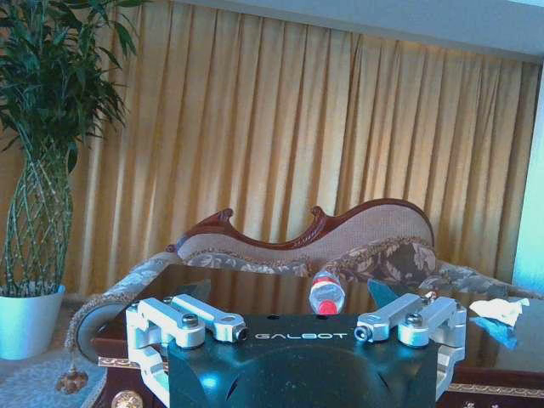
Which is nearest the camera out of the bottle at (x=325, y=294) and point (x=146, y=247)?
The bottle at (x=325, y=294) sits closer.
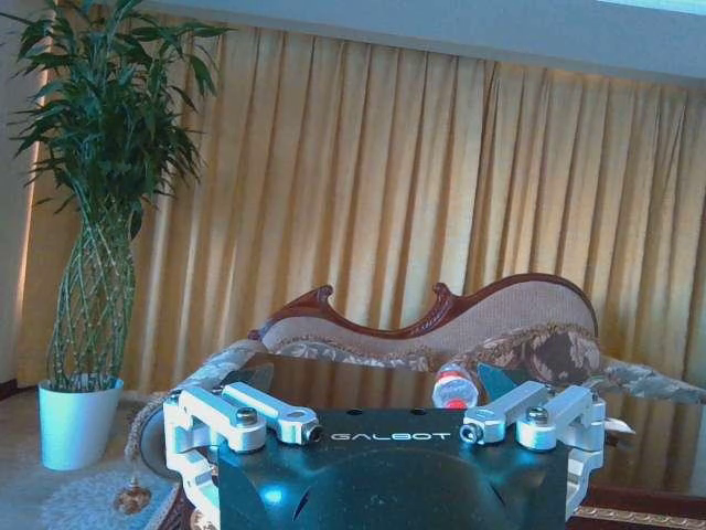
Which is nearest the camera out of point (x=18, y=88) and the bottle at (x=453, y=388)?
The bottle at (x=453, y=388) sits closer.
